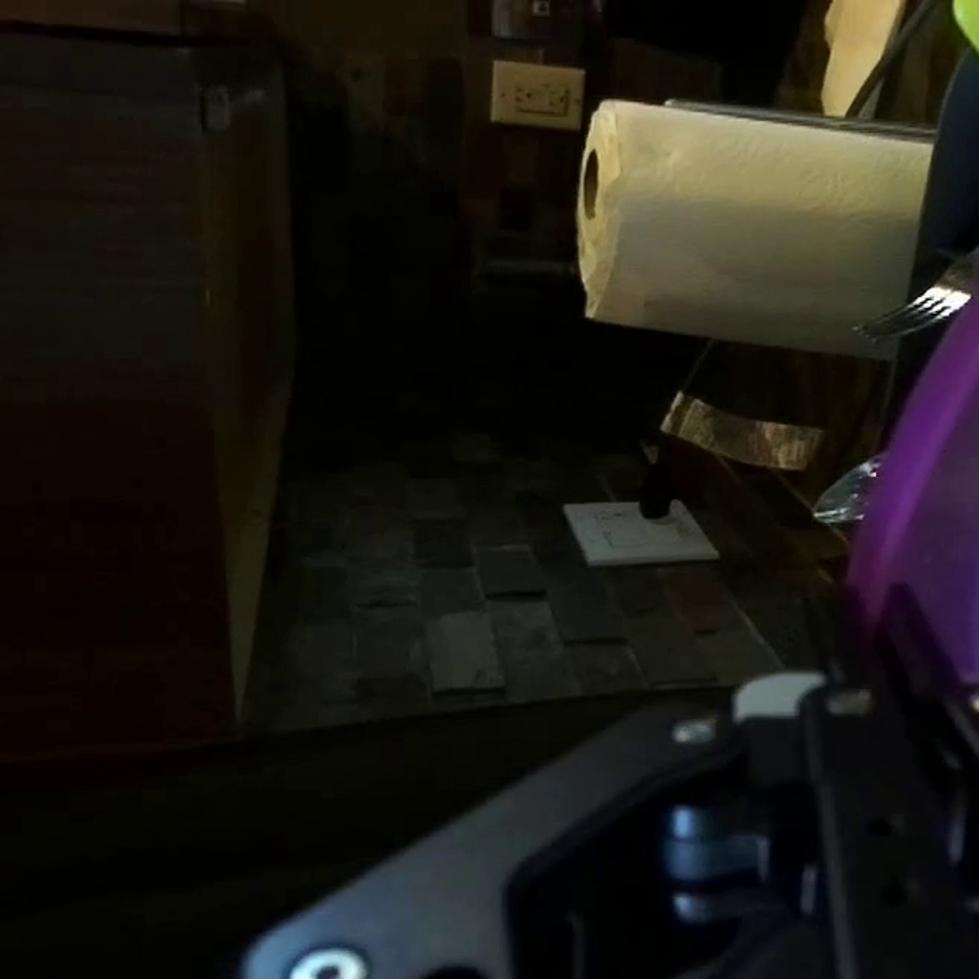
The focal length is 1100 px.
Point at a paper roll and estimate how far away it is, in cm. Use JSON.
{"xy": [746, 214], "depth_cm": 66.1}
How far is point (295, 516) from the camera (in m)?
0.97
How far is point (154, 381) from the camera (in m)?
0.56
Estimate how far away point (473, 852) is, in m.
0.10
